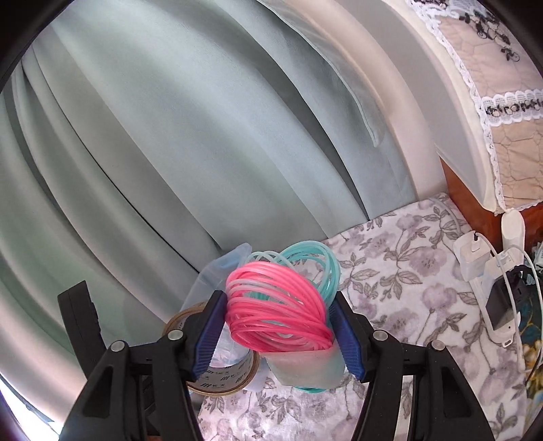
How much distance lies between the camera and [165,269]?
1.660ft

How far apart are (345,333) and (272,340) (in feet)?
0.14

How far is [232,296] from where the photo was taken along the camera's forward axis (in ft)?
0.35

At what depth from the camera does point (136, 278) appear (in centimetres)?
43.6

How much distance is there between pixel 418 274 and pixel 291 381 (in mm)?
290

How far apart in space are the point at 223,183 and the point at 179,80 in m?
0.25

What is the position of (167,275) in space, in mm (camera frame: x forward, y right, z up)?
(509, -293, -100)

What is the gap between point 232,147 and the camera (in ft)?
1.27

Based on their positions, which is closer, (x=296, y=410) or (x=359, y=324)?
(x=359, y=324)

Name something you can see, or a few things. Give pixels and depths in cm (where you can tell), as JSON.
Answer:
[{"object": "bin", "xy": [224, 268], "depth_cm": 52.9}, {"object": "tape roll", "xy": [217, 376]}, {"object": "lace-trimmed quilted cover", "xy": [502, 101]}]

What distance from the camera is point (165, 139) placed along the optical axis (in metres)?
0.36

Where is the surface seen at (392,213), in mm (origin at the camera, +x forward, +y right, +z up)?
(428, 271, 60)

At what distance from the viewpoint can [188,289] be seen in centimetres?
54.4

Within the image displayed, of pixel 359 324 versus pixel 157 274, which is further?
pixel 157 274

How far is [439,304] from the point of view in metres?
0.23

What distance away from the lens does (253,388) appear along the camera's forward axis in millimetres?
324

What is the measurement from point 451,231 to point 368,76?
0.33 m

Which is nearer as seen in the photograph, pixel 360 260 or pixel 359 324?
pixel 359 324
